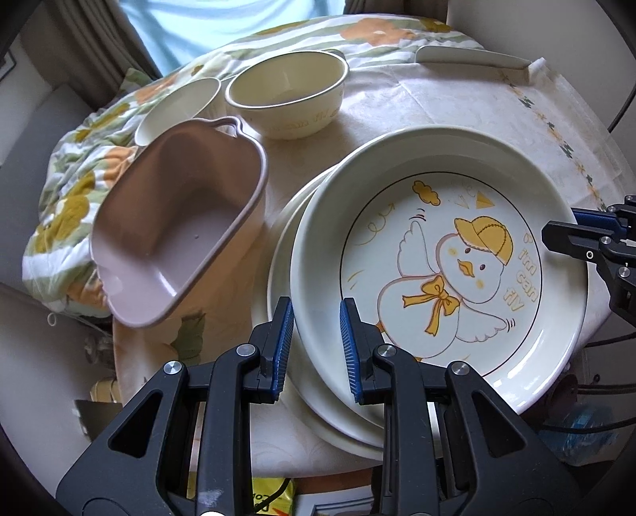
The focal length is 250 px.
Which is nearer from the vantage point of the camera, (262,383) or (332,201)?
(262,383)

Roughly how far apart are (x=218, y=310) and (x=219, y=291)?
0.047 ft

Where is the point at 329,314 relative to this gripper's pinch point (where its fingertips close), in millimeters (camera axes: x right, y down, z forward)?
(7, 0, -11)

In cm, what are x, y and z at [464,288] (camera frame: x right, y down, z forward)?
(8.4, 2.5, 12.0)

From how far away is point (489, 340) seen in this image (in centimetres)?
10.5

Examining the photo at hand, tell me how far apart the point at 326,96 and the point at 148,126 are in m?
0.208

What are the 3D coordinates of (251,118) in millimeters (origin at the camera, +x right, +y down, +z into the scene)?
(-54, -104, 175)

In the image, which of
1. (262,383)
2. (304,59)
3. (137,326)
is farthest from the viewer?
(304,59)

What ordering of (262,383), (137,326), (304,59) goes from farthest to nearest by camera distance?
(304,59)
(137,326)
(262,383)

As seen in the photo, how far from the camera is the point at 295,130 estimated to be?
0.621 ft

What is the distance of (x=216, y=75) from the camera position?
646 millimetres

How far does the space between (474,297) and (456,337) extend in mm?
26

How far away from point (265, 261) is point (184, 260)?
98mm

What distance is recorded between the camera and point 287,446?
0.382ft

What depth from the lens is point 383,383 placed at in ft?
0.213

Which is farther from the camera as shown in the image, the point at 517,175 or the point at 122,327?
the point at 122,327

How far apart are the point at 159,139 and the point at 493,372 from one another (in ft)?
0.970

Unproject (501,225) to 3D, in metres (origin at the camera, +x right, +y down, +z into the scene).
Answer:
(0.119, -0.013, 0.124)

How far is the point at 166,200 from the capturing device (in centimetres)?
19.5

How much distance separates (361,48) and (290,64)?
0.643 metres

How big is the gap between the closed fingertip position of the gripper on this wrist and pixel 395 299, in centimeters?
4.3

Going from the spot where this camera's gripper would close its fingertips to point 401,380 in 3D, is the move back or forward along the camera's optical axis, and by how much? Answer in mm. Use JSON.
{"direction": "back", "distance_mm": 69}

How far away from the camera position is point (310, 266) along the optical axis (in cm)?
12.0

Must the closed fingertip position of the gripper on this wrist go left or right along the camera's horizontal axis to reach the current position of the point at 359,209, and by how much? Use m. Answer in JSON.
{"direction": "right", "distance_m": 0.026}

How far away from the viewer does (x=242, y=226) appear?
0.383ft

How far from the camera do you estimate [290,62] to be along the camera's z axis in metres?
0.202

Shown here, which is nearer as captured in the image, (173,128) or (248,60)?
(173,128)
